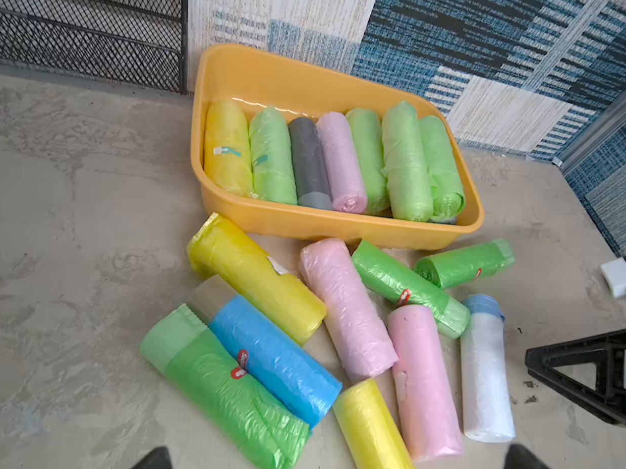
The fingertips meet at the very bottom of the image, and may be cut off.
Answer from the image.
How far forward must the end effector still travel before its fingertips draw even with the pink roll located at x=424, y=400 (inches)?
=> Something like 6.3 in.
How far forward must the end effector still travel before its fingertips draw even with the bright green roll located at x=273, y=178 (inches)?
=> Something like 11.7 in.
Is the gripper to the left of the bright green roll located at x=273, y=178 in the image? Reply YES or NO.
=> NO
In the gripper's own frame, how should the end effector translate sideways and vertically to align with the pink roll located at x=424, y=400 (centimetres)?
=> In gripper coordinates, pointing the fingers straight at the pink roll located at x=424, y=400 calls for a shift of 7.7 cm to the right and 15.2 cm down.
